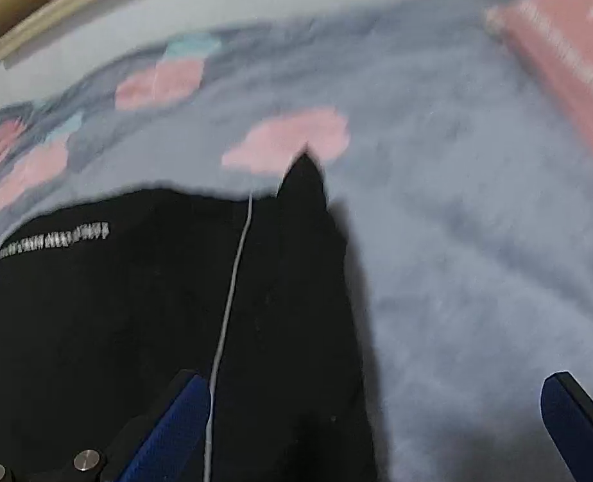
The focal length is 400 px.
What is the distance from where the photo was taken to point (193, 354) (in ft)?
0.773

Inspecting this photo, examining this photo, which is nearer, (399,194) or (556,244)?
(556,244)

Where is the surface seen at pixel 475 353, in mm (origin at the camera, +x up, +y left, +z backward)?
(-72, -113, -229)

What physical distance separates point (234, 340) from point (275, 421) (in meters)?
0.059

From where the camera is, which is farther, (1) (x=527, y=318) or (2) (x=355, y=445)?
(1) (x=527, y=318)

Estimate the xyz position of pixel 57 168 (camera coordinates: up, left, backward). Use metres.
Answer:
(0.140, 0.466, -0.653)

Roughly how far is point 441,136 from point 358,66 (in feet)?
0.806

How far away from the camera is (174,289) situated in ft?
0.894

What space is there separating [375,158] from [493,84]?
24.3 cm

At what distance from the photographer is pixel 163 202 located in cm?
32.1

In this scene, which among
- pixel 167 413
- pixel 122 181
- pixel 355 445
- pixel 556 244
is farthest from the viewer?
pixel 122 181

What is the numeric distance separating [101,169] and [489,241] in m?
0.588

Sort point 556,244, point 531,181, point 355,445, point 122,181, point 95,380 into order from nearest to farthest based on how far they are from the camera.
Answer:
point 355,445, point 95,380, point 556,244, point 531,181, point 122,181

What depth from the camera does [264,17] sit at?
83.9 cm

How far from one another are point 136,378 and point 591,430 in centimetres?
24.2

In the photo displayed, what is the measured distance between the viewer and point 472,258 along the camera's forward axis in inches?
11.31

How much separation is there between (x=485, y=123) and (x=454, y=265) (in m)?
0.256

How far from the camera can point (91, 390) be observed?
22.2 cm

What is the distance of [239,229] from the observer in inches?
12.04

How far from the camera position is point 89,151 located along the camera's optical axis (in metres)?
0.659

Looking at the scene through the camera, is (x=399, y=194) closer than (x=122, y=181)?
Yes

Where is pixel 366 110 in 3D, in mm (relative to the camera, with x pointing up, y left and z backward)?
(179, -91, -518)

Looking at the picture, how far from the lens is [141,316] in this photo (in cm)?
25.6
